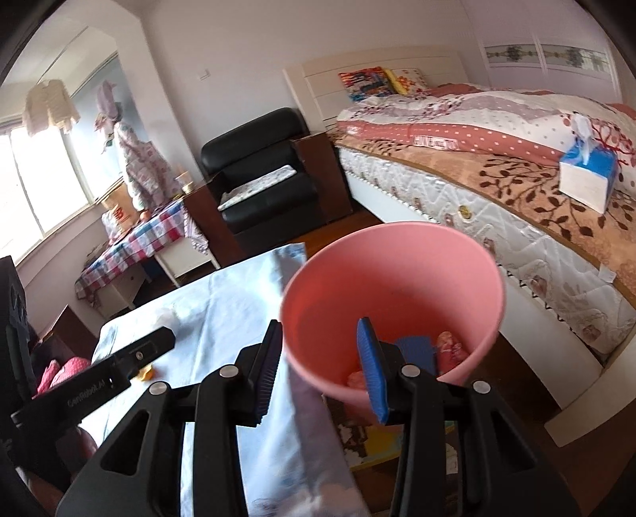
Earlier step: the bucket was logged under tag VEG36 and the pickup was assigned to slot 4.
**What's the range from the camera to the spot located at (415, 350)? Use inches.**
12.4

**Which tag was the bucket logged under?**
VEG36

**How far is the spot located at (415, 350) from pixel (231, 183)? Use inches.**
66.6

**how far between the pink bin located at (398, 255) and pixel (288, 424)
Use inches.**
9.7

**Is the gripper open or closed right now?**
Open

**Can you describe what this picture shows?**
A gripper reaches toward a pink bucket beside a table with a light blue cloth, in a bedroom with a bed, a black armchair and clothes hanging by a window.

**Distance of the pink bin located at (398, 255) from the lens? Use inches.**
12.6

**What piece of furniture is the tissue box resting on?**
The bed

